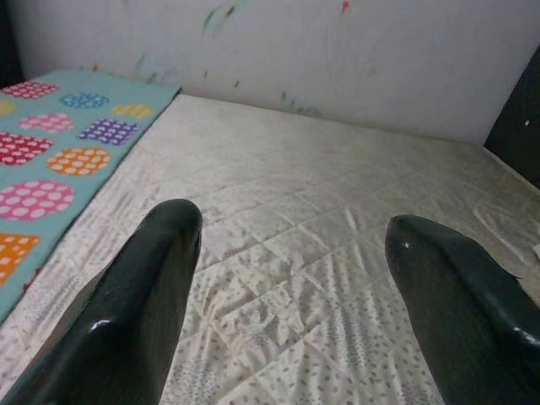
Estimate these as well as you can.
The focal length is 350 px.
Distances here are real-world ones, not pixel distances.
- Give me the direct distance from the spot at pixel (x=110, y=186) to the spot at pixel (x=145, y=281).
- around 72.9 cm
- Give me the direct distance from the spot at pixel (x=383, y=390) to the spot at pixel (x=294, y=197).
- around 45.5 cm
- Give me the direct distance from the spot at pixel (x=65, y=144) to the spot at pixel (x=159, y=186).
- around 27.3 cm
